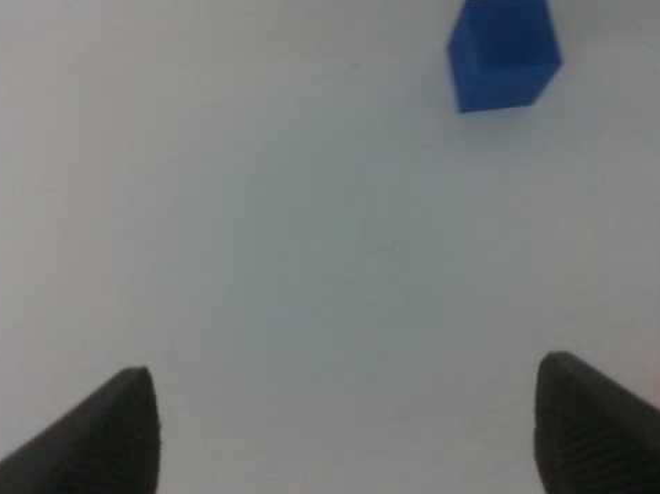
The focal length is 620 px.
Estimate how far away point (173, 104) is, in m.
0.415
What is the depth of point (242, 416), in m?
0.360
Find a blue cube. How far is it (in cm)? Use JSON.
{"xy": [506, 61], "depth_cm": 37.4}
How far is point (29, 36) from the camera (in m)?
0.426
